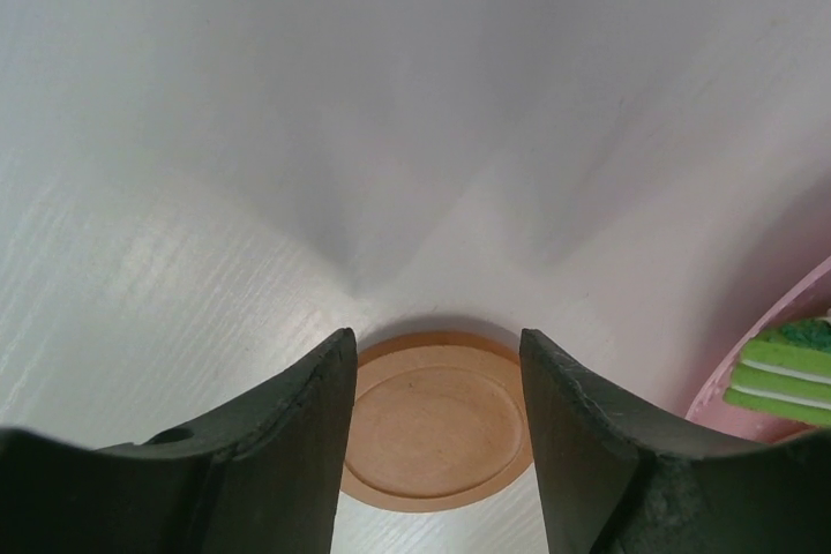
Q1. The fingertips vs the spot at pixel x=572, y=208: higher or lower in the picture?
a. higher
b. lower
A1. b.

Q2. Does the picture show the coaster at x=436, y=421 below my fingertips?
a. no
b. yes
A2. b.

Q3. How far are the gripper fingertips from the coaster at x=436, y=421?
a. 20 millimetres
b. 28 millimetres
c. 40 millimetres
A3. c.

